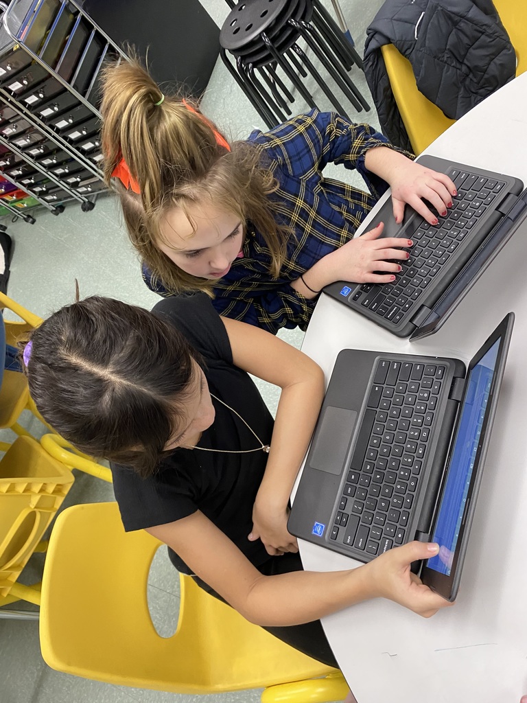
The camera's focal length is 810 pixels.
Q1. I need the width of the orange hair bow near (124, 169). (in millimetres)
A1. 140 mm.

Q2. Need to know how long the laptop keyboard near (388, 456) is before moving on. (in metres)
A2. 0.244 m.

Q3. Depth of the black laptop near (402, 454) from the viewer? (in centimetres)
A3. 100.8 cm.

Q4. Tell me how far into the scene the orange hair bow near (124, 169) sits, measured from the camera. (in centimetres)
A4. 109.2 cm.

